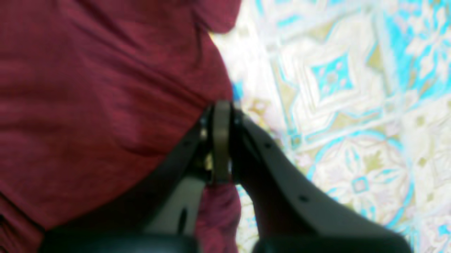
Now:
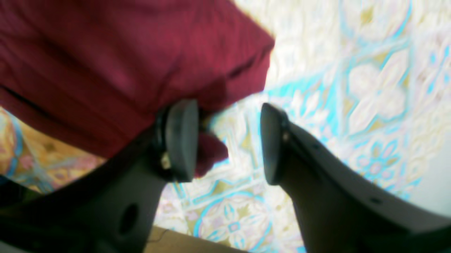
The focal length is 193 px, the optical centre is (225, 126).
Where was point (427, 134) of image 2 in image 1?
out of view
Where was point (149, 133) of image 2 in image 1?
on the gripper
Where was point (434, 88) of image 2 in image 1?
out of view
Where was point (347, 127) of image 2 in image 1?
out of view
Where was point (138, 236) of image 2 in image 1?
on the gripper
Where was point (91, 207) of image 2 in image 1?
on the gripper
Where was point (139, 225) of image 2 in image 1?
on the gripper
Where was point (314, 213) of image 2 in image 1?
on the gripper
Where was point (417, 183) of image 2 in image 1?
out of view
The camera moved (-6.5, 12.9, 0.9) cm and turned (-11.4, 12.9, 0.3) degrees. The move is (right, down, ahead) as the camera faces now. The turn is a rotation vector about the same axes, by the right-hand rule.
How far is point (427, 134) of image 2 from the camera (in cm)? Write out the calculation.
Same point in image 1: out of view, so can't triangulate
Depth by eye ≈ 22.8 cm
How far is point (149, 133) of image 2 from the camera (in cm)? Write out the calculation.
Same point in image 1: it moves with the camera, so can't triangulate
Depth by eye ≈ 8.9 cm
